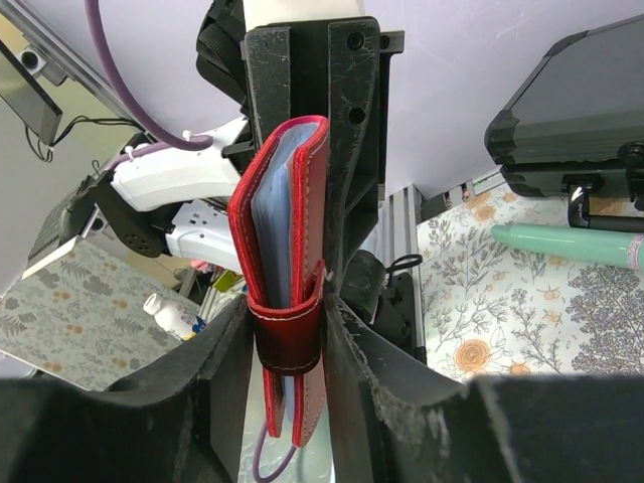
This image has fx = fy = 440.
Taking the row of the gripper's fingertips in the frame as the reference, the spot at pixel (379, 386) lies below it.
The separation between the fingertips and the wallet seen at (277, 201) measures 0.045 m.
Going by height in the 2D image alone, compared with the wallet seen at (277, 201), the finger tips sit lower.
